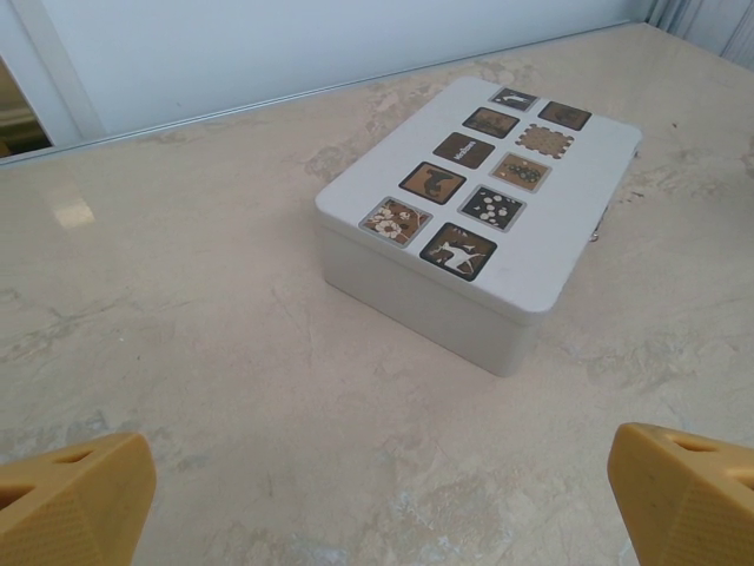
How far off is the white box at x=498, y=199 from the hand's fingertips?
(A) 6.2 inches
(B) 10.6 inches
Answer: B
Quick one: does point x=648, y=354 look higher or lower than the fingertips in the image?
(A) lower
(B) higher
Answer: B
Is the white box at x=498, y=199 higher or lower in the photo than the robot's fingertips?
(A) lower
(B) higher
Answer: B
